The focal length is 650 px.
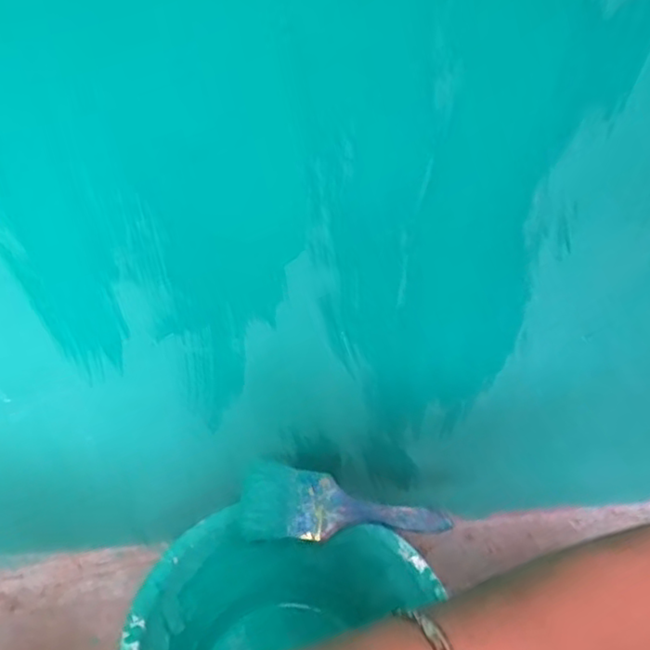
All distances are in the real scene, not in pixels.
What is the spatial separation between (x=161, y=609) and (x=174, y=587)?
0.063ft

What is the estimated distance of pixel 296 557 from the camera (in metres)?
0.586

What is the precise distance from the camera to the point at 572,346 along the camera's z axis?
537 mm

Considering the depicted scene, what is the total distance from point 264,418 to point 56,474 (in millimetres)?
200

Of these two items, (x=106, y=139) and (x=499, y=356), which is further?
(x=499, y=356)

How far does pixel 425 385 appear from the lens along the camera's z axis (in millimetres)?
549

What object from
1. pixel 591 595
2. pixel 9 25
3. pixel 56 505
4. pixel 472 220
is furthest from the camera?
pixel 56 505

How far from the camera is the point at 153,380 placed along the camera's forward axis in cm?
49.6

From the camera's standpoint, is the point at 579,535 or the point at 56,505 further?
the point at 579,535

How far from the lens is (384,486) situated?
65.2cm

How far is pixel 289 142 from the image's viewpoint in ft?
1.212

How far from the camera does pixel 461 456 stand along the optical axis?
0.631 metres

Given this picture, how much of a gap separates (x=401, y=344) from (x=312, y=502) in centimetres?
15.9

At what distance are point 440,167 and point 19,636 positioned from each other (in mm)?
575

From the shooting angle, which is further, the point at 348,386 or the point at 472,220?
the point at 348,386

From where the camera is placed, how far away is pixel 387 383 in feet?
1.763

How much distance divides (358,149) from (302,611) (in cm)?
43.7

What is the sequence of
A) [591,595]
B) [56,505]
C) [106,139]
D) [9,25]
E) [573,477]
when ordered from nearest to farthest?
[591,595]
[9,25]
[106,139]
[56,505]
[573,477]

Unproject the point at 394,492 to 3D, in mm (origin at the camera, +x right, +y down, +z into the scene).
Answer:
(70, 170, 658)

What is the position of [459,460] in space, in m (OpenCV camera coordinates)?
(0.131, 0.132, 0.633)

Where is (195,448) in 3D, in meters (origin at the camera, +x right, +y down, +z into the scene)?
(-0.115, 0.109, 0.571)

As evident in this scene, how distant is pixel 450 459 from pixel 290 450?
16.2 cm

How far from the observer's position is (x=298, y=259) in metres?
0.429
